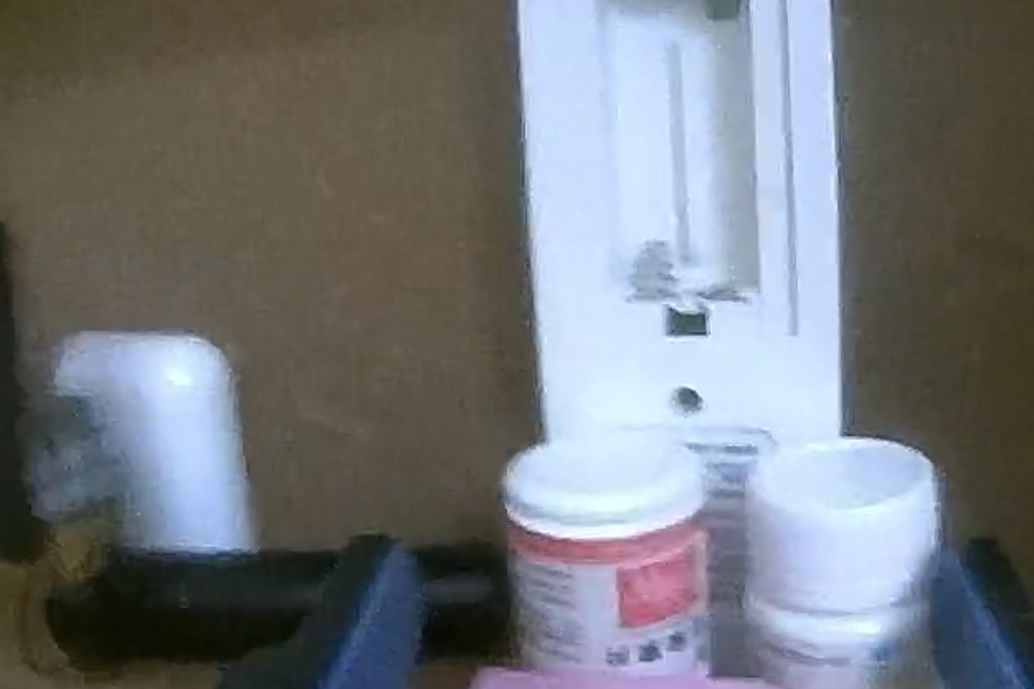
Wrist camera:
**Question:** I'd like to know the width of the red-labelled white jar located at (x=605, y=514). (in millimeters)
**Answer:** 24 millimeters

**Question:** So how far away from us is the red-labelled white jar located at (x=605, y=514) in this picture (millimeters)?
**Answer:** 116 millimeters

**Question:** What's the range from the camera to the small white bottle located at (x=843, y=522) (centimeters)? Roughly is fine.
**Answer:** 11 centimeters

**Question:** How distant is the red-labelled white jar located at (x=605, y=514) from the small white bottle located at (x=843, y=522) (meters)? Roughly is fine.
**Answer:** 0.03 meters

